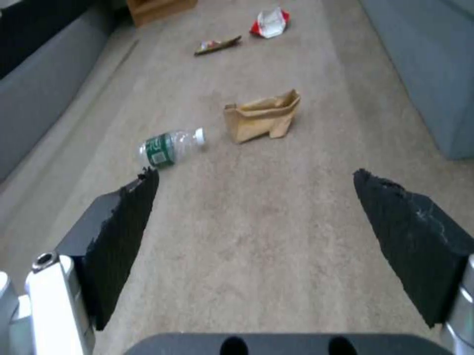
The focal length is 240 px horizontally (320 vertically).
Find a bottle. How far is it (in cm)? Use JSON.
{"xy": [170, 147], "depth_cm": 61.6}
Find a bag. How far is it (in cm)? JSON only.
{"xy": [261, 118], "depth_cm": 59.4}
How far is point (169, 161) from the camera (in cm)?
62.9
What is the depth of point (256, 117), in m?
0.59
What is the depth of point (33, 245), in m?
0.60
